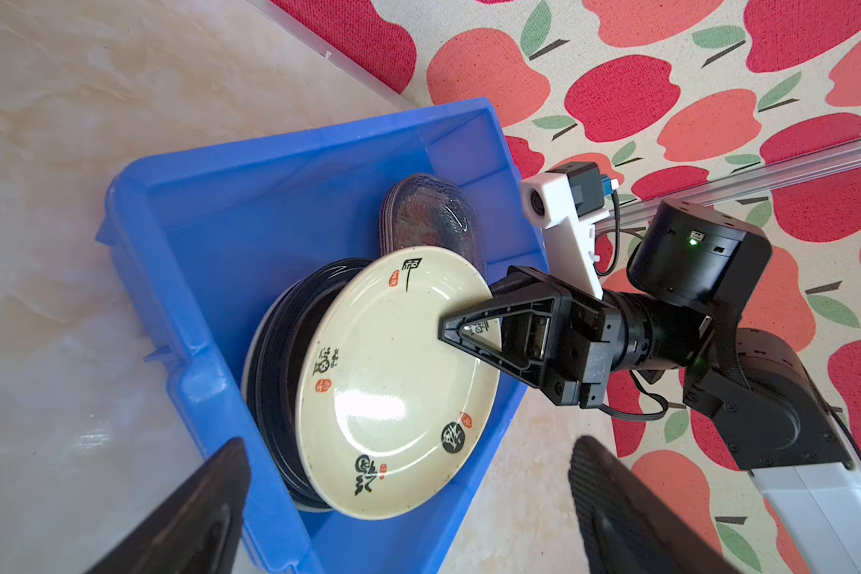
Query: Teleop check — nudging the hand 0.2 meters forward, would it still be short of the cream plate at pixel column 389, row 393? True or false?
Result: False
Query: Is the cream plate located on the left relative to the gripper in this image? True or false?
Result: True
